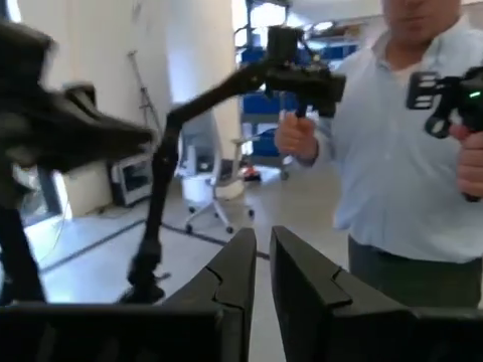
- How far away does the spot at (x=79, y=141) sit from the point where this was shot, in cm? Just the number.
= 27.0
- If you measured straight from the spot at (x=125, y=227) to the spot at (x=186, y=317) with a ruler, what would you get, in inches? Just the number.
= 97.0
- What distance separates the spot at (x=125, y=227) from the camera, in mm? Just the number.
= 2328
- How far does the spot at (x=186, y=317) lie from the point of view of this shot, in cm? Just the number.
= 3.4
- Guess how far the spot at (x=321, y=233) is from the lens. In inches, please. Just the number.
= 83.2
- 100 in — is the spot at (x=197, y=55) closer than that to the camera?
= yep
